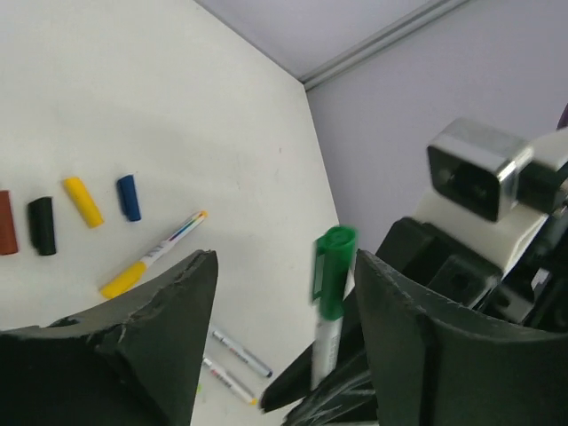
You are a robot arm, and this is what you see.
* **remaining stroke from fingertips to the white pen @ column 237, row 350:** 4 centimetres
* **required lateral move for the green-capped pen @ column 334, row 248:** right
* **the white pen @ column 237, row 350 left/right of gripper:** left
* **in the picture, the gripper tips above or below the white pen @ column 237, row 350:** above
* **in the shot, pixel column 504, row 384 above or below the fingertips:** below
